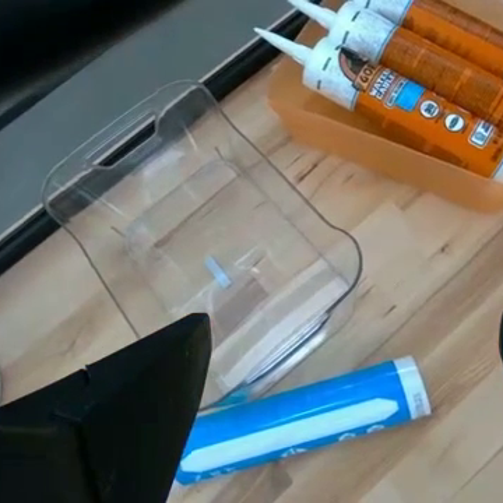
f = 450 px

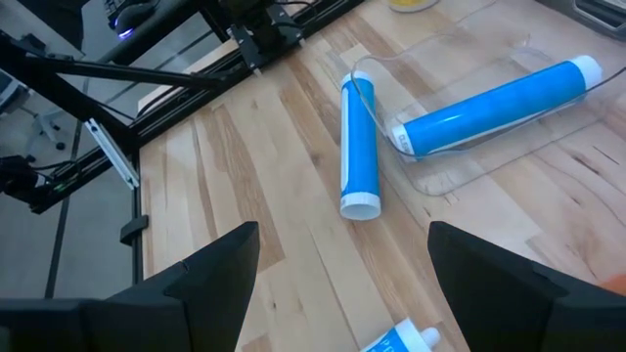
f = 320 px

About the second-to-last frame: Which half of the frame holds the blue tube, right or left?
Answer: Right
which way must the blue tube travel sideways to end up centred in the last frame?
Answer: Left
